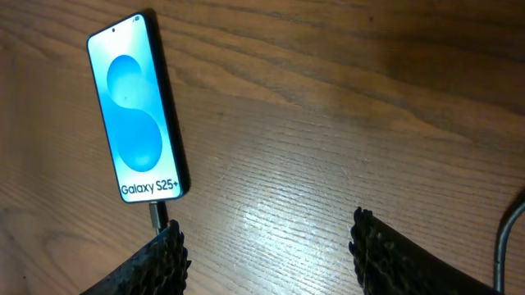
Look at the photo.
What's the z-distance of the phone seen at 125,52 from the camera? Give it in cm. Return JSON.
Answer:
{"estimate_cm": 22.0}
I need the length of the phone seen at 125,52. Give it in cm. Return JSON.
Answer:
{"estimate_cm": 15.2}
